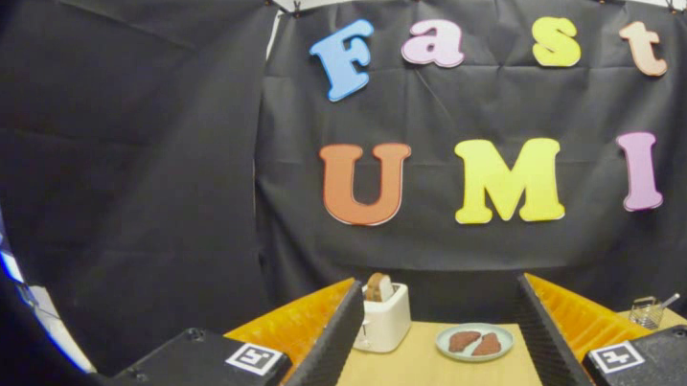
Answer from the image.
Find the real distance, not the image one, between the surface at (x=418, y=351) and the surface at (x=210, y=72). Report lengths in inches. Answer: 46.2 inches
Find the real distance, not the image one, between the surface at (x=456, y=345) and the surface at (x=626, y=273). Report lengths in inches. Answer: 23.7 inches
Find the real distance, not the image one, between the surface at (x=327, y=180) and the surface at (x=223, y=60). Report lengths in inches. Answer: 25.0 inches
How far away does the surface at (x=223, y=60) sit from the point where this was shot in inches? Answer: 38.4 inches
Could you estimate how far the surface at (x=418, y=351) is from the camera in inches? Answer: 27.8 inches
